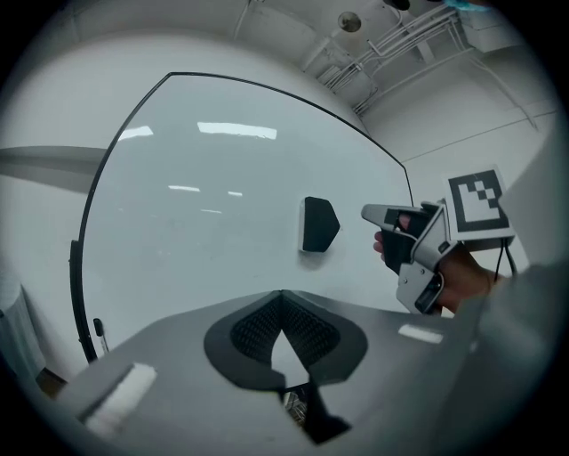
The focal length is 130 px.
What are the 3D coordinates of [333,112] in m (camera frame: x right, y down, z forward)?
(0.482, -1.105, 1.028)

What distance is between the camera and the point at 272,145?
29.3 cm

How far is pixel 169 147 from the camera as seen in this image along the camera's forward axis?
0.207 metres

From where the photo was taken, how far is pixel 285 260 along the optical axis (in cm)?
26.0

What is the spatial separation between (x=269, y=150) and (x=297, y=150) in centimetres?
7.7

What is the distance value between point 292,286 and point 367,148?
0.599m

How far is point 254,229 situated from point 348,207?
0.260 meters

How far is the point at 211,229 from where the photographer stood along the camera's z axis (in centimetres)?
22.1

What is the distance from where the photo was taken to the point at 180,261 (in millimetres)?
194

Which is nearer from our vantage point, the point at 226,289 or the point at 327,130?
the point at 226,289

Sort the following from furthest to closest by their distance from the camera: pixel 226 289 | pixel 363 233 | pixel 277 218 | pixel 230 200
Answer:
pixel 363 233 > pixel 277 218 > pixel 230 200 > pixel 226 289

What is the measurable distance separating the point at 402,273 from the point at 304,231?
0.539 feet

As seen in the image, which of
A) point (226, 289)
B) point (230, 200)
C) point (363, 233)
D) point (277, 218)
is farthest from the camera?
point (363, 233)

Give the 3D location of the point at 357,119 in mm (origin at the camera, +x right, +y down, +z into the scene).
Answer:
(928, -1344, 1301)

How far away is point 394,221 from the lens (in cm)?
13.0

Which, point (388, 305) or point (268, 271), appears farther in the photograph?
point (388, 305)

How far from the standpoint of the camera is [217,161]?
24.1 cm

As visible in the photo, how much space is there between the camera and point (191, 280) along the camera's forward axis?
19.5 centimetres

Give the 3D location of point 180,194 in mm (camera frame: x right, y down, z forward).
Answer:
(-190, -59, 209)

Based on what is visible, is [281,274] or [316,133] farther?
[316,133]

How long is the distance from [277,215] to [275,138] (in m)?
0.201

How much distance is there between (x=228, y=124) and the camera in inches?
10.26

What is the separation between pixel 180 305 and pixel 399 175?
976mm
